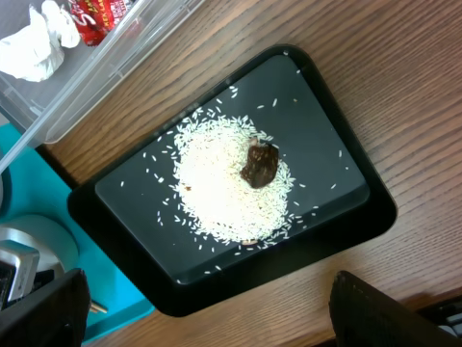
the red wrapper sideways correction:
9.1 centimeters to the left
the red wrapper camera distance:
25.3 centimeters
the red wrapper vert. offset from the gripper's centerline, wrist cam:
8.3 centimeters up
